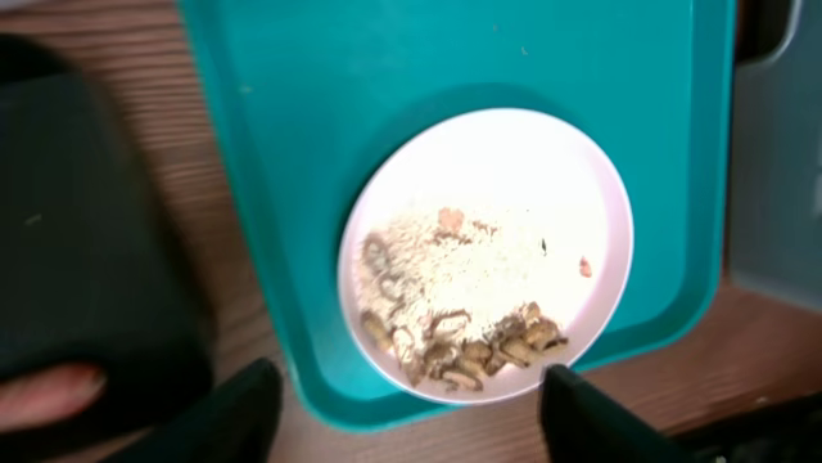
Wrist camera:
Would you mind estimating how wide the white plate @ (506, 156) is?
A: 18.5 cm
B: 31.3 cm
A
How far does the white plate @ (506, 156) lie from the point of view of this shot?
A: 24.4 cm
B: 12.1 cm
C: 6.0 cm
A
